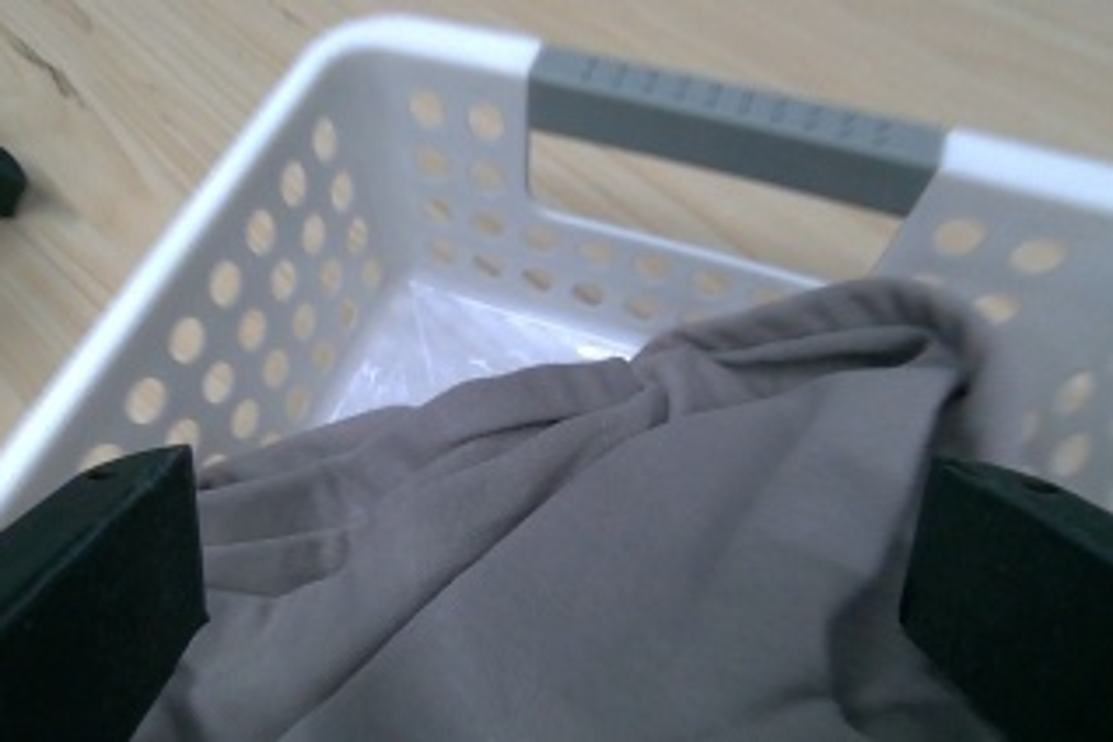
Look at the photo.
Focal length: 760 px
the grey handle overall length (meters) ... 0.077
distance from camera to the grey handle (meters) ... 0.146
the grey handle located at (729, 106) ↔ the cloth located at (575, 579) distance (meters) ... 0.096
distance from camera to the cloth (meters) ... 0.146
